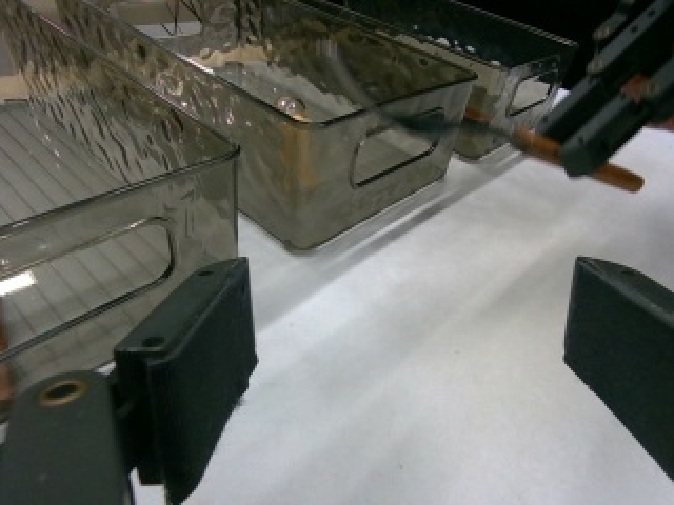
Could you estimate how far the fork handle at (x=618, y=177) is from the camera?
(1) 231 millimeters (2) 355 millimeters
1
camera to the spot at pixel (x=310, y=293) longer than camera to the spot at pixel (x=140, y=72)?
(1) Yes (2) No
2
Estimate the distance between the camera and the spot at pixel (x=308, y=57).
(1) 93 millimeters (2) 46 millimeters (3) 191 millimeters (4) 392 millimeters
4
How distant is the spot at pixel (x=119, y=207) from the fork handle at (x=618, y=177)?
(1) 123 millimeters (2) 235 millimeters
2
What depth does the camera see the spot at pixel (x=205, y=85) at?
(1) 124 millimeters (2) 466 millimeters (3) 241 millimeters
3
